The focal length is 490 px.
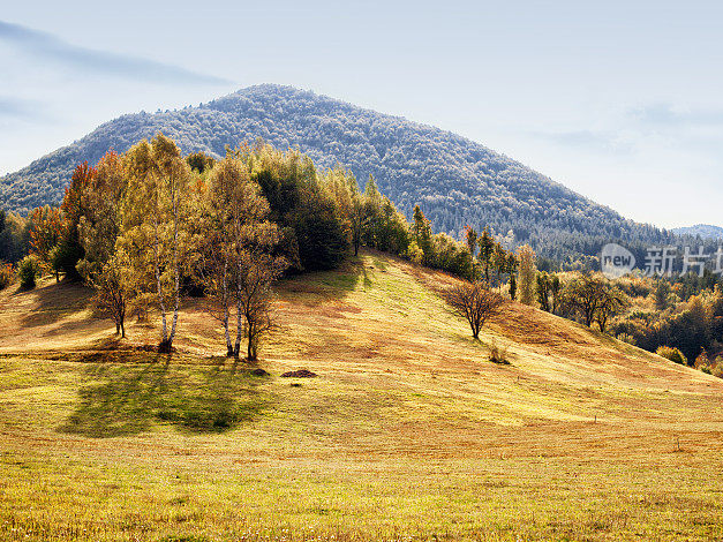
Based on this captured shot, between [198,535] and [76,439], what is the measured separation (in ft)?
73.8

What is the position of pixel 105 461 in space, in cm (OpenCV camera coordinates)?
(-1295, 971, 2612)

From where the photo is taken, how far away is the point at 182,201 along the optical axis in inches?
2376

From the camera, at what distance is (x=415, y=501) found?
66.0 ft

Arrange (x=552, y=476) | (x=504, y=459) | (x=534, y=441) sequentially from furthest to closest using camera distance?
(x=534, y=441), (x=504, y=459), (x=552, y=476)

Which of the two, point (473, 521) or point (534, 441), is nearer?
point (473, 521)

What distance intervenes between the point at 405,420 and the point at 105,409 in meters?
24.3

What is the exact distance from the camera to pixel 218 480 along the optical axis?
2371 centimetres

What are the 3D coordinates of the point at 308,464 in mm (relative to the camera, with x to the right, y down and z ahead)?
(-3042, 11324, 29238)

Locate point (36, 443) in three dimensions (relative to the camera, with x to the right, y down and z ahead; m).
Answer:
(-18.81, 10.02, 30.12)

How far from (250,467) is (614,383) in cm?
6536

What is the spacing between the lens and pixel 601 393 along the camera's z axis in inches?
2497

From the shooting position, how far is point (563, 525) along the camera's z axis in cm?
1618

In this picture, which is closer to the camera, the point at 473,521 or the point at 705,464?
the point at 473,521

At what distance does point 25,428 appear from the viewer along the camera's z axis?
1344 inches

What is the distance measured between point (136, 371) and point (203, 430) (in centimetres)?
1454

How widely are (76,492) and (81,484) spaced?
1444 mm

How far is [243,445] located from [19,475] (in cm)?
1554

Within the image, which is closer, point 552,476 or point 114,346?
point 552,476

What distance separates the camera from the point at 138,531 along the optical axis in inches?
603

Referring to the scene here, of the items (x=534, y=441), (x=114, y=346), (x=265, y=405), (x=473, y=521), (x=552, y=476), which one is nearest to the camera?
(x=473, y=521)

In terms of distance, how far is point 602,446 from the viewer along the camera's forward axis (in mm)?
33172

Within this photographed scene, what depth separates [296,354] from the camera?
6796 cm
